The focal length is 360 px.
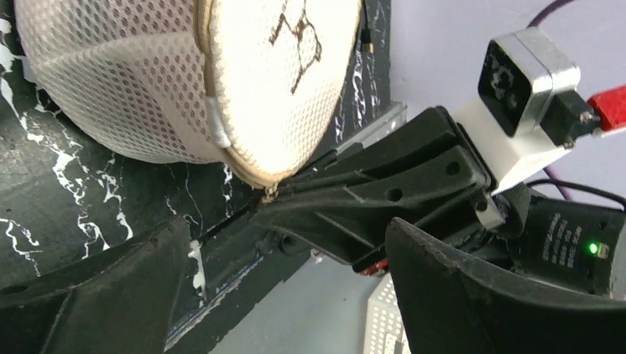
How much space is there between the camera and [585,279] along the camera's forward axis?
0.22m

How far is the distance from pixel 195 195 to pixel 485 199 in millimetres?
222

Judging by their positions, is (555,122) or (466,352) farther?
(555,122)

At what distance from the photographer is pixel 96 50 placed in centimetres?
16.0

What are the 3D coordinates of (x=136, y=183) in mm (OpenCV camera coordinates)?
(-129, 5, 257)

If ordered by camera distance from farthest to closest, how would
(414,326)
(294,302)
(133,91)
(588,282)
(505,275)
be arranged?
(294,302), (588,282), (133,91), (414,326), (505,275)

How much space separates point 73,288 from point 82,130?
7.08 inches

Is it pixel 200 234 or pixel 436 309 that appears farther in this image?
pixel 200 234

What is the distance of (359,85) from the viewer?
1.749ft

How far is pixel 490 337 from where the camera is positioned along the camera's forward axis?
0.237 ft

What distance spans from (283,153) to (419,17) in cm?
50.8

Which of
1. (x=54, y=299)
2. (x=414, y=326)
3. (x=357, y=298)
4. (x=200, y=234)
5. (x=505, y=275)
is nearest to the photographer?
(x=54, y=299)

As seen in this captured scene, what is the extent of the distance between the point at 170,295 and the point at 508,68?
0.616 feet

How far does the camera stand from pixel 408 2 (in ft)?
1.99

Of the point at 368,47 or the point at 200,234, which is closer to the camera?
the point at 200,234

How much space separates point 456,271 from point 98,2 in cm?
17.2

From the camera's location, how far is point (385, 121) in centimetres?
64.3

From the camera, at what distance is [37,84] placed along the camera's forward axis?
19.2 centimetres

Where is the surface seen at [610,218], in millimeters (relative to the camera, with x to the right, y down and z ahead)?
(169, 24, 215)

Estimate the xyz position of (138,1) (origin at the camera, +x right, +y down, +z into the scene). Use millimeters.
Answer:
(-73, -73, 146)

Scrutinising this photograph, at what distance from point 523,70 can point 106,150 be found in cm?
24.6

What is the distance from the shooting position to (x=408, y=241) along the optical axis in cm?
12.1

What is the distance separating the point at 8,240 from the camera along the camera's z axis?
0.637 feet
